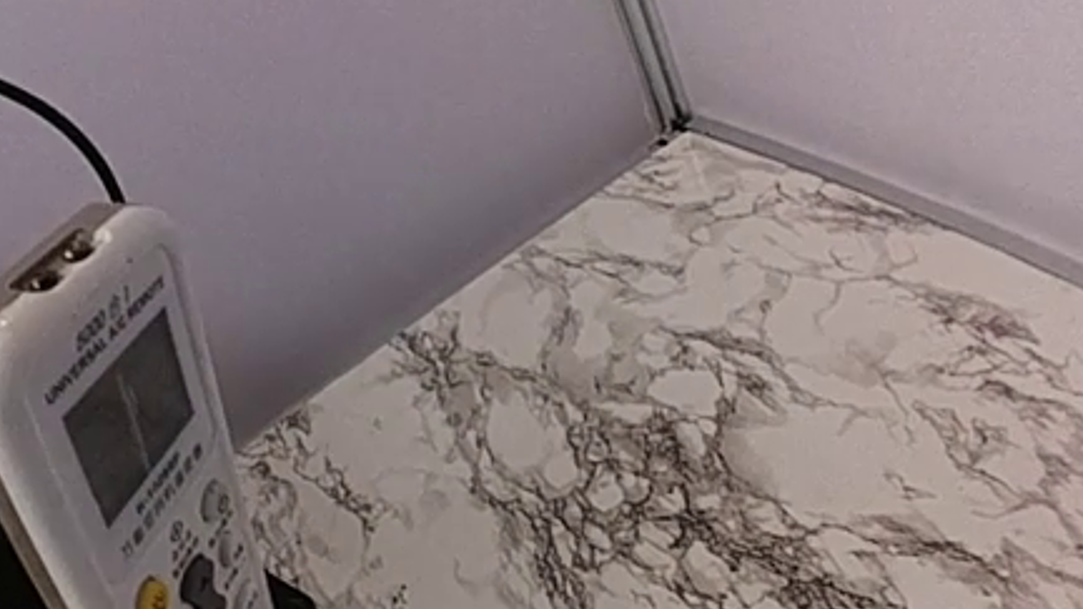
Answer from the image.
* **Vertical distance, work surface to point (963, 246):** 0.000 metres
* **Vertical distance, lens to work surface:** 0.424 metres
